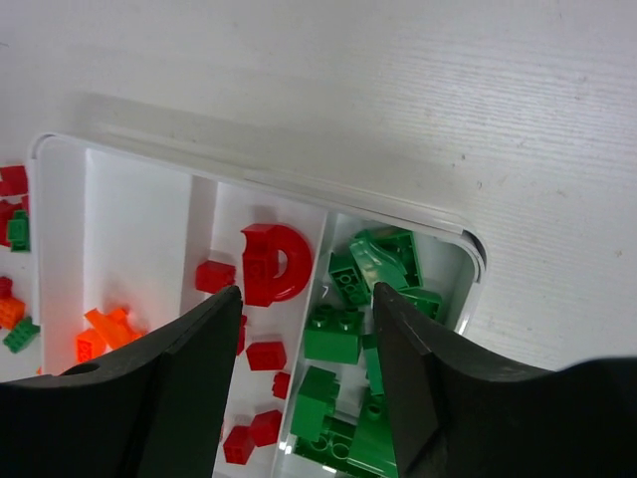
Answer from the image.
Annotating this image, I draw a line starting at the small green lego at (23, 334) and ending at the gripper. Does it head right or left? Answer: right
If the image is covered over from the bottom upward, is the small red lego at (266, 423) hidden before the small green lego at (23, 334)? Answer: yes
Seen through the front of a slide of this image, which side holds the small green lego at (23, 334), right or left? Answer: left
